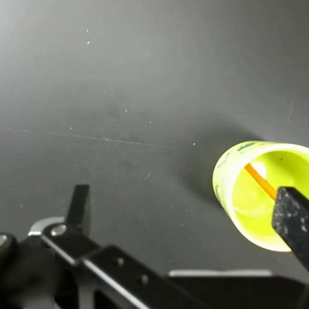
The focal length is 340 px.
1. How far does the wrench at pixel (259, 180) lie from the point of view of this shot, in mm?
333 millimetres
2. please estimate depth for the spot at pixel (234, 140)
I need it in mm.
373 millimetres
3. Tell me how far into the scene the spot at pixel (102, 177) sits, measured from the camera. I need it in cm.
38 centimetres
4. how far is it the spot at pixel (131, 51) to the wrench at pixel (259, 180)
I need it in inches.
7 inches
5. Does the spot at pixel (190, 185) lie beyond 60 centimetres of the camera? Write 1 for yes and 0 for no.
0
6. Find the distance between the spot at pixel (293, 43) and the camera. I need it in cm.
36 centimetres
